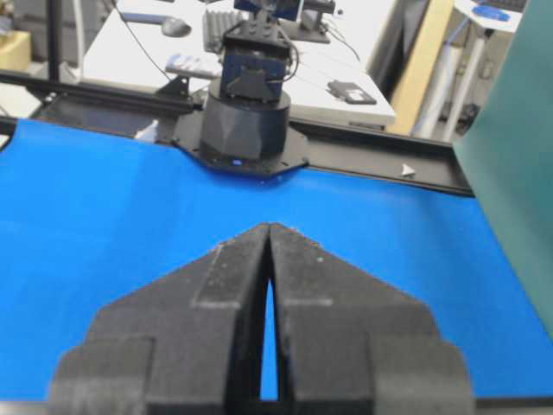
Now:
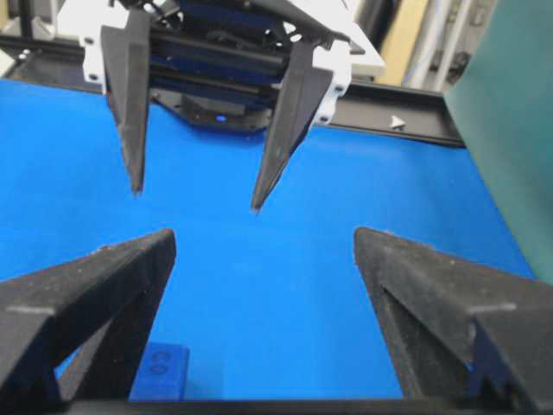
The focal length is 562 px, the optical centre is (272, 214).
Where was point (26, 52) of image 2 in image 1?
[53, 95]
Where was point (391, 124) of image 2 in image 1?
[402, 172]
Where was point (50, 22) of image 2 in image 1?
[76, 66]
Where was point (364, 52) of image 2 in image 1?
[375, 102]
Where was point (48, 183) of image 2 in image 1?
[70, 220]
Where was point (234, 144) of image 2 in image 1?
[249, 188]
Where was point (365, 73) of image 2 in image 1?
[377, 123]
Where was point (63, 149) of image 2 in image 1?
[85, 188]
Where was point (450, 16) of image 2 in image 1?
[459, 69]
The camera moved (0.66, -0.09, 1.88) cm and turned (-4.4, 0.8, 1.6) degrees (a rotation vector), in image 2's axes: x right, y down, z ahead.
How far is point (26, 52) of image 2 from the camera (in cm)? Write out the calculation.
Match in image 1: (53, 95)
Lens distortion: small
Without the rotation = (53, 95) rotated by (4.4, -0.8, -1.6) degrees = (36, 55)
Shift in x = 36 - 26 = 10 px
Pixels from centre = 36 - 272 = -236 px
Depth = (focal length * move right - pixels from centre * move ahead) / shift = (562 * 0.66 - (-236) * 1.88) / 10 = (370.92 - (-443.68)) / 10 = 814.6 / 10 = 81.5 cm
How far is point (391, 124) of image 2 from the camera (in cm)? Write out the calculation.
Match in image 1: (402, 172)
Lens distortion: small
Without the rotation = (402, 172) rotated by (4.4, -0.8, -1.6) degrees = (393, 125)
Shift in x = 393 - 391 = 2 px, too small to triangulate
Depth ≈ 84.6 cm
